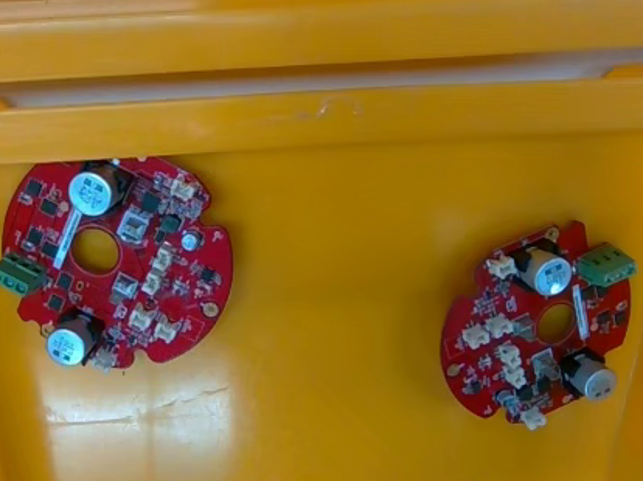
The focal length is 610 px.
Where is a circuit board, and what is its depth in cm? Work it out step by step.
Pixel: (500, 320)
Edge pixels: (465, 407), (576, 272)
Apparent size = sqrt((576 - 465)^2 + (407 - 272)^2) = 175 px
True size: about 7.5 cm
Distance from the camera = focal length * true size / apparent size = 610 * 7.5 / 175 = 26.1 cm
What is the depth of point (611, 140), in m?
0.238
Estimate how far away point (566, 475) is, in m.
0.310
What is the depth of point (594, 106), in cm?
16.8
